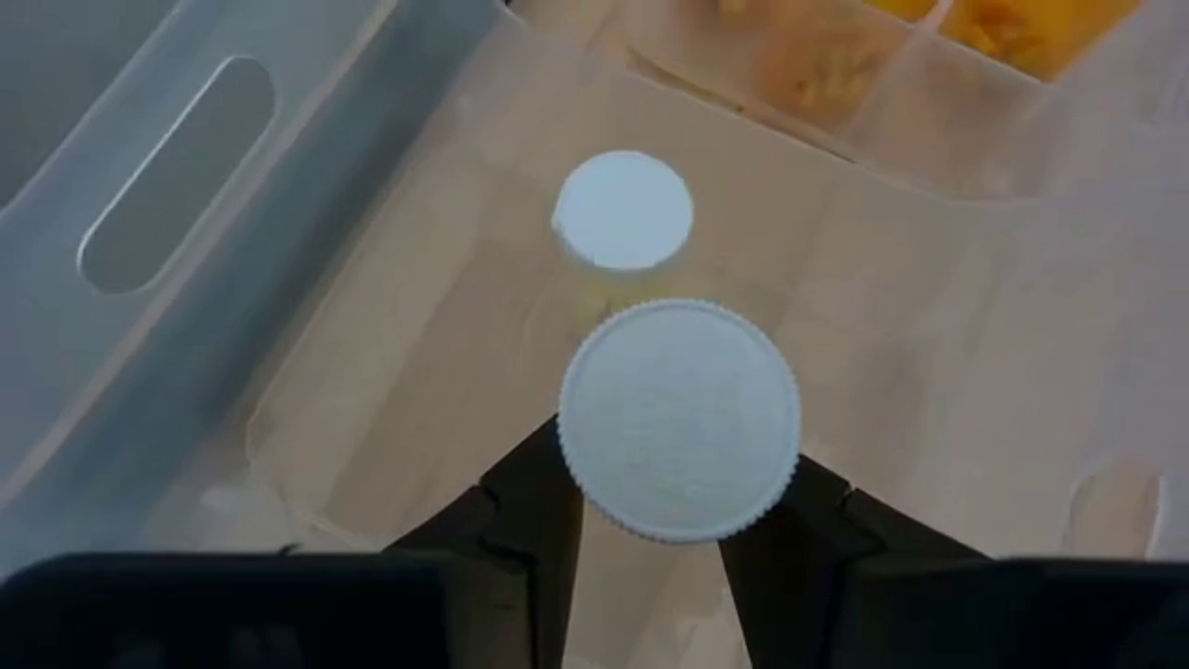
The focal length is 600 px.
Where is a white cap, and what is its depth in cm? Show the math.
Position in the image: (679, 415)
Opposite edges: (679, 300), (679, 541)
Size in pixels = 541 - 300 = 241 px
Real size ≈ 2.6 cm
Distance from the camera = focal length * real size / size in pixels = 600 * 2.6 / 241 = 6.5 cm
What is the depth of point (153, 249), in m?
0.12
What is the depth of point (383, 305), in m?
0.18
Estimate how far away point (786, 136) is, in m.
0.19
